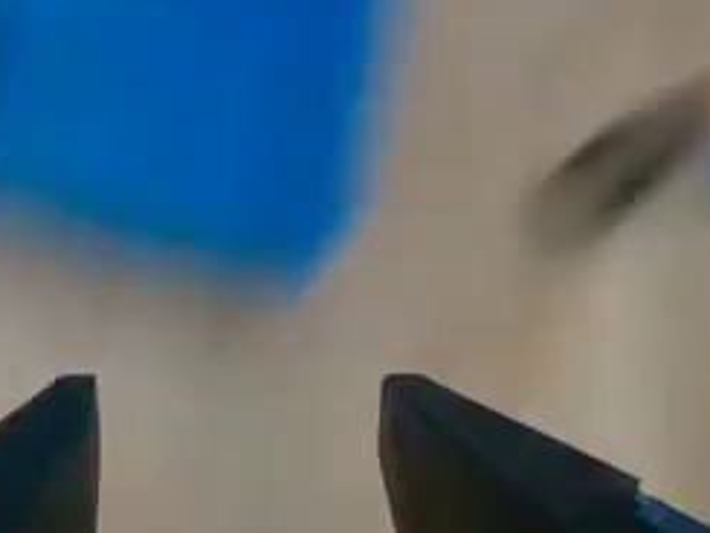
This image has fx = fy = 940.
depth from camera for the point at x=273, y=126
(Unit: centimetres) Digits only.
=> 29.0
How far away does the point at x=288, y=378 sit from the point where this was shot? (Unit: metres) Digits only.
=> 0.284
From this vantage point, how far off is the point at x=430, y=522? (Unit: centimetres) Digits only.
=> 9.5
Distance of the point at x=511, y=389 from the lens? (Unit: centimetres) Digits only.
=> 31.0
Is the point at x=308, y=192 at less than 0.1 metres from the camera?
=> No.
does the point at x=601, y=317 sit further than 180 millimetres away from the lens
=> Yes.
